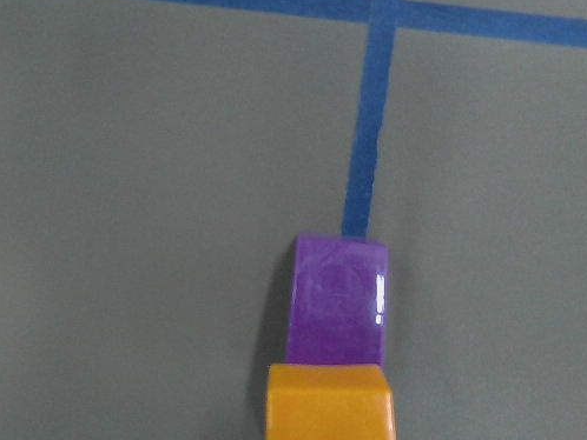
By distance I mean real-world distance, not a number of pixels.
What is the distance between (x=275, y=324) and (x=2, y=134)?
0.126 m

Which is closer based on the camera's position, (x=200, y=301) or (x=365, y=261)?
(x=365, y=261)

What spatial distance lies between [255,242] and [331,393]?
0.252 feet

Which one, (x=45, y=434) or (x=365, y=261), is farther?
(x=45, y=434)

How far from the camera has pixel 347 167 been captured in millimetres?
202

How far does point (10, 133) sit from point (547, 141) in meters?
0.200

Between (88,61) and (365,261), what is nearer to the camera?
(365,261)

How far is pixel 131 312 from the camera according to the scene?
8.19 inches

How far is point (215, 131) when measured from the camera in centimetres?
20.2

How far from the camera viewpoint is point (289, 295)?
0.206 meters

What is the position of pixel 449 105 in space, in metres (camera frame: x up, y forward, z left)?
(0.042, 0.199, -0.057)

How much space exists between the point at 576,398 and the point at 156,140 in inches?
7.28

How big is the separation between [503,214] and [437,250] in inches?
1.07

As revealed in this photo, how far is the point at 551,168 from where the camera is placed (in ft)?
0.658

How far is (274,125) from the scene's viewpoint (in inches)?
7.93

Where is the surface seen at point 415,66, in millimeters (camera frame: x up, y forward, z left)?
(56, 199, -44)

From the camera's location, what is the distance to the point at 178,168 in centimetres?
20.3

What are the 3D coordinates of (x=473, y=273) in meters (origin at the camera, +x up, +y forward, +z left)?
(-0.020, 0.204, -0.067)

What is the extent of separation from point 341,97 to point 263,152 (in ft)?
0.115

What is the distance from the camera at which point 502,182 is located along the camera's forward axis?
201mm

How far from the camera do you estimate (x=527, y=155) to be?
20.0 centimetres
